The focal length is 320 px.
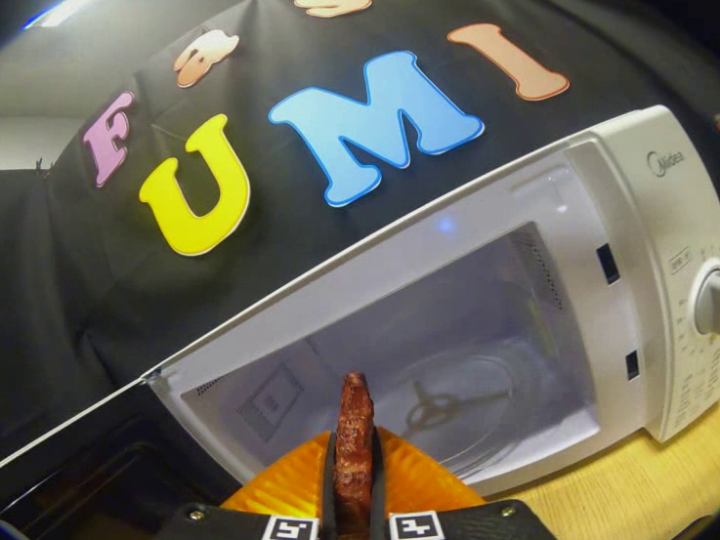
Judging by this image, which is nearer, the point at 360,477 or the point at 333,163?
the point at 360,477

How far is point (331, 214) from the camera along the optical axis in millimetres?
573

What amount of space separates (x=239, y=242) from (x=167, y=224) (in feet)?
0.729

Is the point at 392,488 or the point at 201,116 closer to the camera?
the point at 392,488

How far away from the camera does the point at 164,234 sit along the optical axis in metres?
0.656

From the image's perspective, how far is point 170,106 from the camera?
2.141 feet

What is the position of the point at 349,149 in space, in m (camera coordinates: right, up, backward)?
(-0.019, 0.256, -0.556)

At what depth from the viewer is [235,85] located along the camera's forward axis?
60.4 cm

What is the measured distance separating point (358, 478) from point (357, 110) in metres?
0.633

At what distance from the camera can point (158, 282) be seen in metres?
0.661

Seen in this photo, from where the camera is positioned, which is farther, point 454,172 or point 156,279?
point 156,279

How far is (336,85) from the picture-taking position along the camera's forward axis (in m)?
0.552

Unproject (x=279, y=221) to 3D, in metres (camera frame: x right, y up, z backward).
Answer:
(-0.152, 0.110, -0.595)

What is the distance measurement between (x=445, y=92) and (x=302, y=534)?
0.681 meters

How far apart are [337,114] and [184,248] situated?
1.514 ft

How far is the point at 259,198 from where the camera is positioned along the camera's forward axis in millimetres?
601

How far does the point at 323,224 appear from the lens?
577 millimetres
